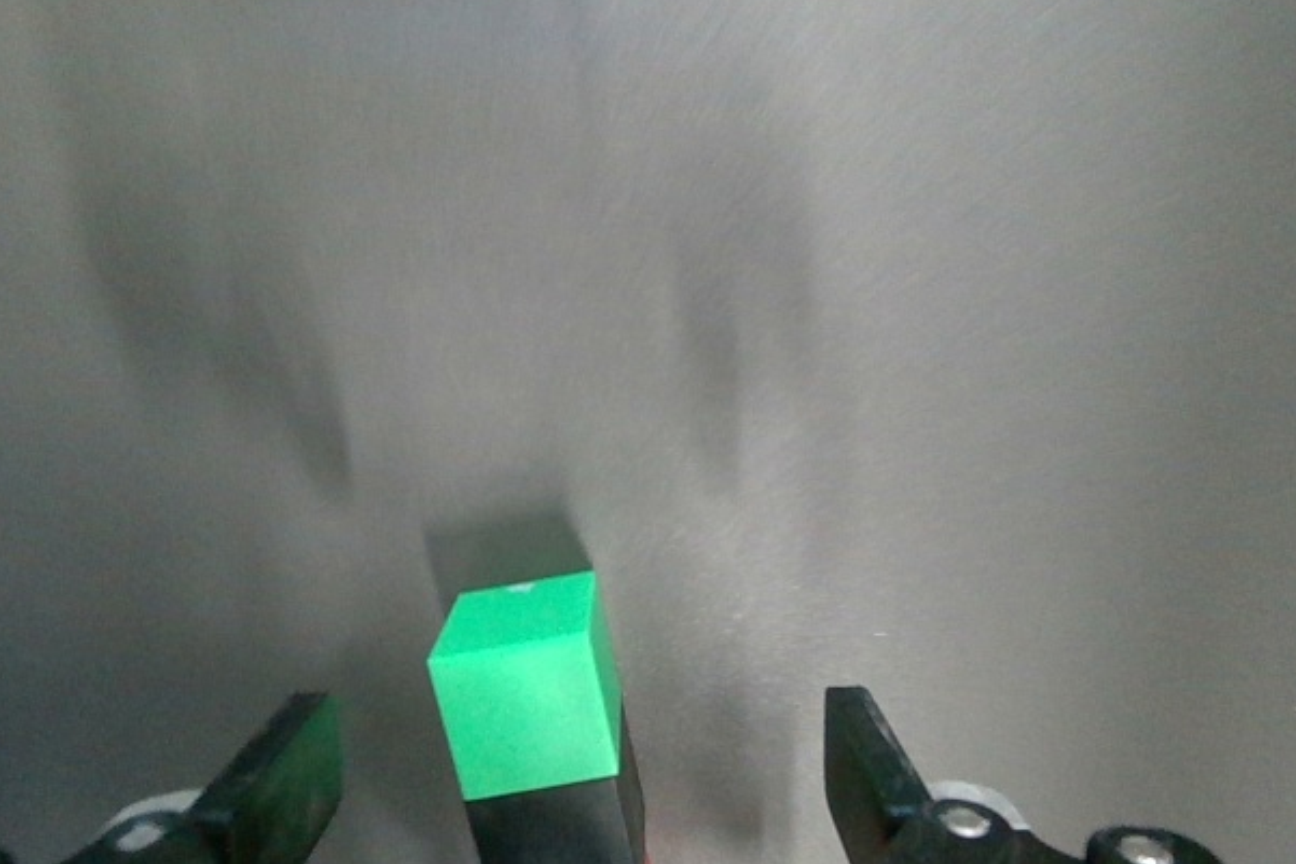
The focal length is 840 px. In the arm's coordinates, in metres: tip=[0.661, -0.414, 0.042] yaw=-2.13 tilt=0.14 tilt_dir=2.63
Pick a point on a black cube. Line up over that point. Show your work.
Black cube: pixel (566, 854)
Spot straight below the gripper: (583, 745)
Offset right in the image ≈ -0.004 m
Offset up in the image ≈ -0.024 m
Image right, in the arm's axes = (cos(yaw), sin(yaw)) = (cos(-2.13), sin(-2.13)) = (-0.531, -0.848)
Image up, in the arm's axes = (-sin(yaw), cos(yaw)) = (0.848, -0.531)
Move = offset right * image right + offset up * image up = -0.004 * (-0.531, -0.848) + (-0.024) * (0.848, -0.531) = (-0.018, 0.016) m
Goal = tip + move = (0.661, -0.414) + (-0.018, 0.016) = (0.643, -0.398) m
Distance to move = sqrt((-0.018)^2 + 0.016^2) = 0.024 m
Lined up before moving (within 0.02 m)? 0.024 >= 0.02, so no
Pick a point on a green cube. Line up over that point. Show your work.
Green cube: pixel (518, 681)
Spot straight below the gripper: (583, 745)
Offset right in the image ≈ -0.011 m
Offset up in the image ≈ 0.014 m
Image right, in the arm's axes = (cos(yaw), sin(yaw)) = (cos(-2.13), sin(-2.13)) = (-0.531, -0.848)
Image up, in the arm's axes = (-sin(yaw), cos(yaw)) = (0.848, -0.531)
Move = offset right * image right + offset up * image up = -0.011 * (-0.531, -0.848) + 0.014 * (0.848, -0.531) = (0.018, 0.002) m
Goal = tip + move = (0.661, -0.414) + (0.018, 0.002) = (0.679, -0.412) m
Distance to move = sqrt(0.018^2 + 0.002^2) = 0.018 m
Lined up before moving (within 0.02 m)? 0.018 < 0.02, so yes
